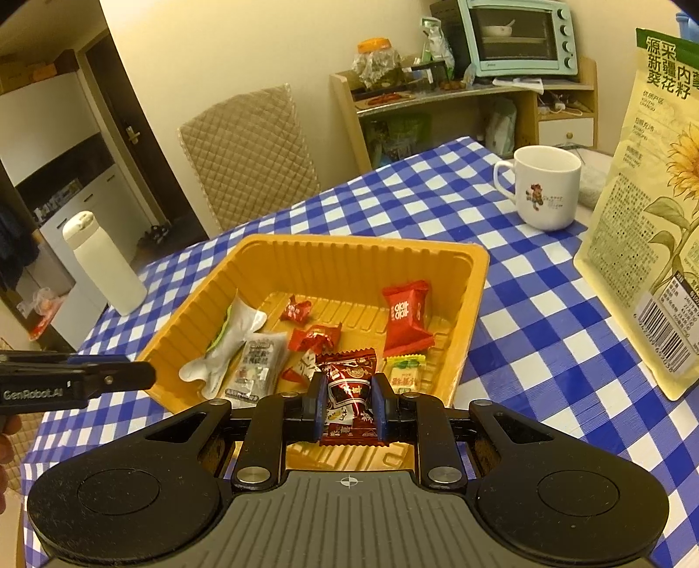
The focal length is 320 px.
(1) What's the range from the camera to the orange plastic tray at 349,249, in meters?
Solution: 0.302
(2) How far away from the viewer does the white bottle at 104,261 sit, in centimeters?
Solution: 40.7
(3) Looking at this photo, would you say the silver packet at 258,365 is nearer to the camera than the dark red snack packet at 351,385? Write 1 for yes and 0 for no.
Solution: 0
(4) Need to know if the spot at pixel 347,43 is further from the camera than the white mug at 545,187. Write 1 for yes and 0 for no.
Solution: 1
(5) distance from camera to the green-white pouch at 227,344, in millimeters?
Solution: 313
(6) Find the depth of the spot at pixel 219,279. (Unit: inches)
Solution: 13.2
